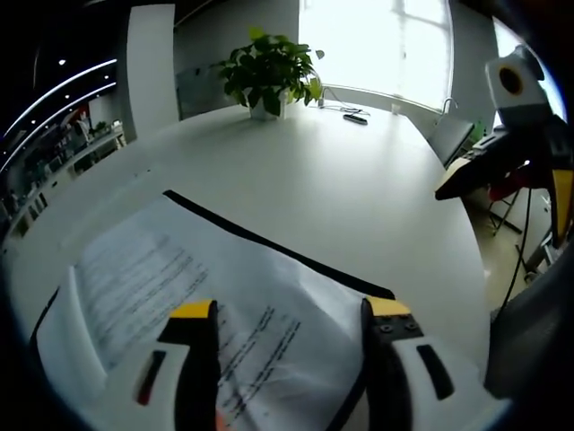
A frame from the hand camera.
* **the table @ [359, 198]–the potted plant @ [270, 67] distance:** 0.51 meters
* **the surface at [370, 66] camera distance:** 1.43 meters
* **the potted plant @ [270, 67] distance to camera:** 0.45 meters
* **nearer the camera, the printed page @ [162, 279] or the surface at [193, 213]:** the printed page @ [162, 279]
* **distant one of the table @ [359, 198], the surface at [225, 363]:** the table @ [359, 198]
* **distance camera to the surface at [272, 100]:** 0.50 meters
